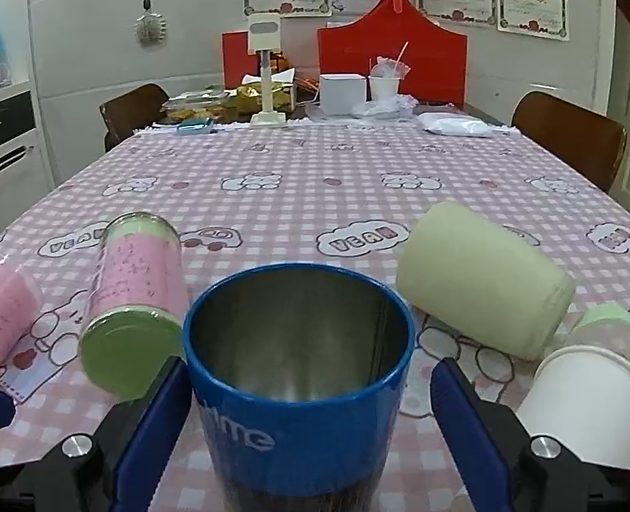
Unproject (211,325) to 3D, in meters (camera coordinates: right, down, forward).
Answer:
(-0.032, 0.022, 0.128)

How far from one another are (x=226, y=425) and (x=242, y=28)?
1325 mm

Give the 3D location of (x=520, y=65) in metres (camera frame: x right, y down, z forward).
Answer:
(0.693, -0.641, 1.189)

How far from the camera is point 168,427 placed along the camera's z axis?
3.75 inches

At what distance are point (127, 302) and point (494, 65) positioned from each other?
4.524 ft

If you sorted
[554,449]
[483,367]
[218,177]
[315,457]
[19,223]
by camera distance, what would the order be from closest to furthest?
1. [554,449]
2. [315,457]
3. [483,367]
4. [19,223]
5. [218,177]

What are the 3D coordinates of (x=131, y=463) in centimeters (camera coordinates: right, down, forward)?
(-3.7, 4.2, 7.2)

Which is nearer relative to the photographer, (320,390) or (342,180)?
(320,390)

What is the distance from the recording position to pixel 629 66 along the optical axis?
161.3cm

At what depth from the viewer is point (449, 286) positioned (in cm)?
24.7

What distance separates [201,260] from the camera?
14.46 inches

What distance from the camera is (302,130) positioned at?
768 mm

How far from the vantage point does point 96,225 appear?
0.43 m

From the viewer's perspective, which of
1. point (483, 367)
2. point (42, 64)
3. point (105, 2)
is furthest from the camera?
point (42, 64)

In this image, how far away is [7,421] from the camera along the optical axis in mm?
145

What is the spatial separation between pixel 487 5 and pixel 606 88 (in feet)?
1.84

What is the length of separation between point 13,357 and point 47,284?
98 millimetres

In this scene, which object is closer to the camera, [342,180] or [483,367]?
[483,367]

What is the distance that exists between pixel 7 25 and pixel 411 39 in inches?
56.56

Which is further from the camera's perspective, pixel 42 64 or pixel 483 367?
pixel 42 64

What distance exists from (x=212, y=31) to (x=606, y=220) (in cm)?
121.0

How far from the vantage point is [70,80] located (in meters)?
1.24

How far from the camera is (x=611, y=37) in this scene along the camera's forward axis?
1.09 meters
